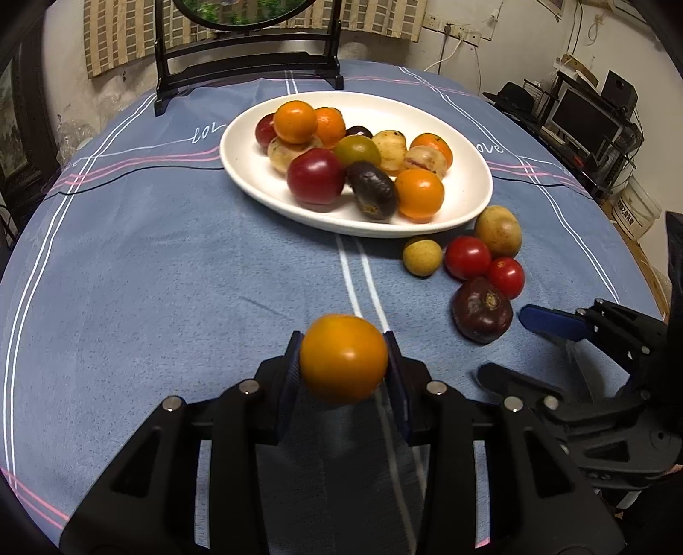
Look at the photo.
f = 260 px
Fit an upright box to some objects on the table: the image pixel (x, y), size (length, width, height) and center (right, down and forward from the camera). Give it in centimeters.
red cherry tomato: [467, 257], [3.0, 2.4, 2.5], [8.5, -1.1, 16.5] cm

